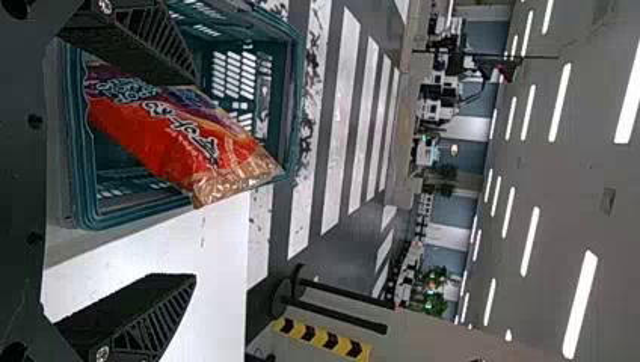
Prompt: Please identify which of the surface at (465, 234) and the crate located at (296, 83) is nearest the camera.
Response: The crate located at (296, 83).

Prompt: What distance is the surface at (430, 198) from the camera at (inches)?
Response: 521.4 inches.

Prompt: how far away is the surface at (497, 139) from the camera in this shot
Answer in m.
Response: 11.250 meters.

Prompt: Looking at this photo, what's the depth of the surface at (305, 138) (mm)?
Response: 2679 millimeters.

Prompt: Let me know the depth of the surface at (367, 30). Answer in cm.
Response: 378.6 centimeters.

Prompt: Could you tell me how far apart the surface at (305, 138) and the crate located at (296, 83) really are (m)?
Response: 2.248 meters.

